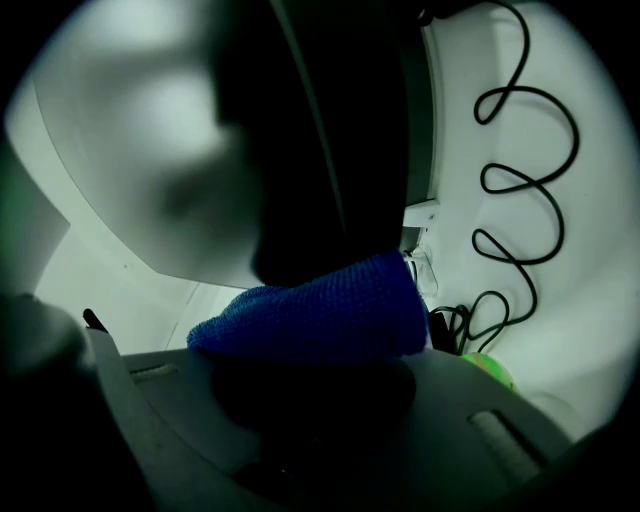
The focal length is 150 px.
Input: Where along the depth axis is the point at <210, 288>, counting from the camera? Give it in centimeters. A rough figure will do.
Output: Depth: 208 centimeters.
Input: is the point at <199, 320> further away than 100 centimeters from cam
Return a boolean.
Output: True
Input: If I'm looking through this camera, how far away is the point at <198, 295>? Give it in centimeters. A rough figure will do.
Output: The depth is 193 centimeters.
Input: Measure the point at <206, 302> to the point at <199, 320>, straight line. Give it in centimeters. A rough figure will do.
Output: It's about 29 centimeters.
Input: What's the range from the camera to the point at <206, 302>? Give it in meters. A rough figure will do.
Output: The camera is 1.90 meters from the point at <206, 302>.
